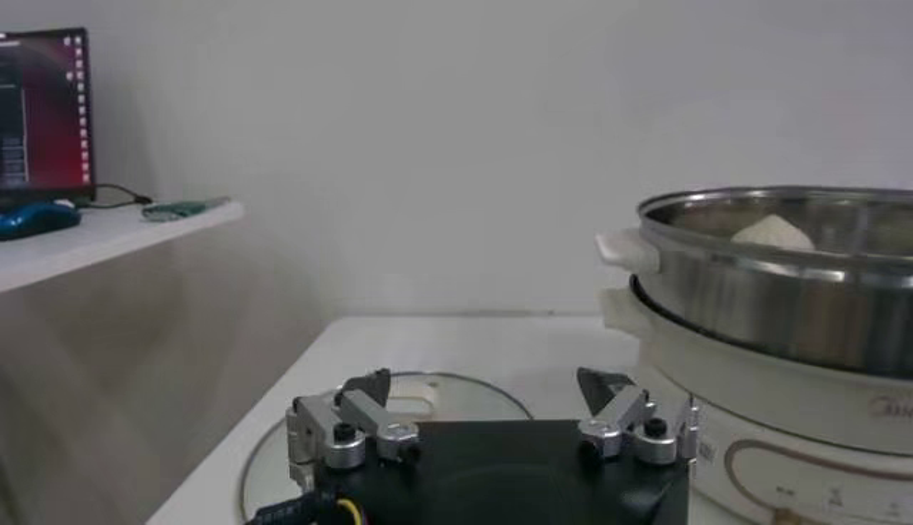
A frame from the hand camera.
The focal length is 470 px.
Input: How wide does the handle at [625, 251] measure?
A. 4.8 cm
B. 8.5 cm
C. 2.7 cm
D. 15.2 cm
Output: A.
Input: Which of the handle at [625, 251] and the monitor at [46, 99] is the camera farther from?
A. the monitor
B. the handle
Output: A.
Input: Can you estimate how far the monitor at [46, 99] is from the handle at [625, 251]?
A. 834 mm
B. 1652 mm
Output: A.
